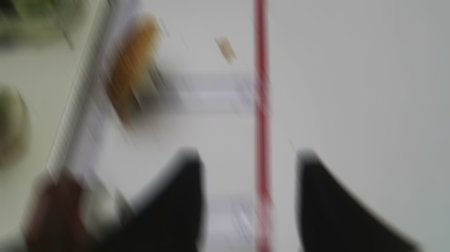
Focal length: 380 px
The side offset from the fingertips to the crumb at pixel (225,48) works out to 0.029 m left.
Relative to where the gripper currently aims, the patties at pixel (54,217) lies 0.141 m left and 0.120 m down.
